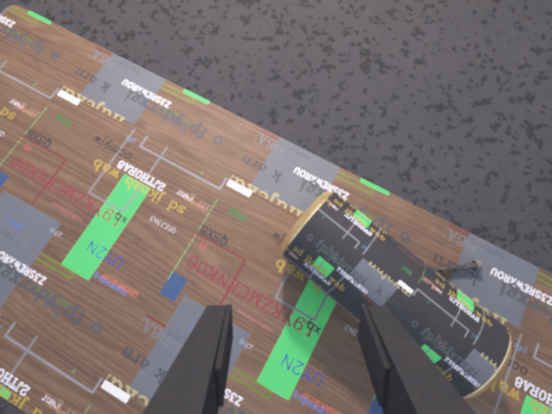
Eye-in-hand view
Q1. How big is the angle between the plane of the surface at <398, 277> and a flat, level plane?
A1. 5 degrees

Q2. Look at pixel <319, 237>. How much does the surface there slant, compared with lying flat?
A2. 18 degrees

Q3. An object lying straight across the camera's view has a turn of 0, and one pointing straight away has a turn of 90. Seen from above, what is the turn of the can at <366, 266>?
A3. 41 degrees

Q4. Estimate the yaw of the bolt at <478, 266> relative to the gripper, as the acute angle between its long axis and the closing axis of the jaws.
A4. 6 degrees

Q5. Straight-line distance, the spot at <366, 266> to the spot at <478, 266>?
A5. 9.9 cm

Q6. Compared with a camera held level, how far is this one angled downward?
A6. 74 degrees

